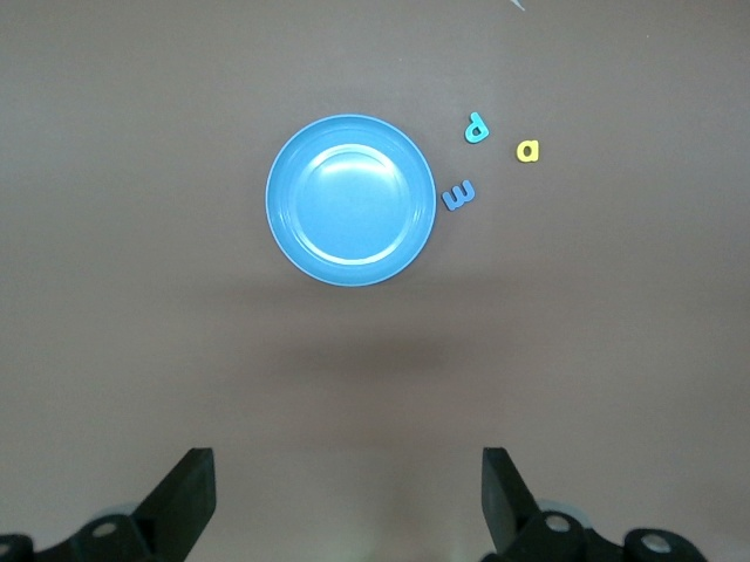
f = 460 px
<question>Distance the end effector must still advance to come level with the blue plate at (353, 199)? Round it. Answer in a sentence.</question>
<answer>Only counting the approach direction, the blue plate at (353, 199) is forward of the fingertip plane by 16 in.</answer>
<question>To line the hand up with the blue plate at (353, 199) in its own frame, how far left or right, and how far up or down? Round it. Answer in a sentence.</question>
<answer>Move the gripper 1 in to the left and 5 in up.</answer>
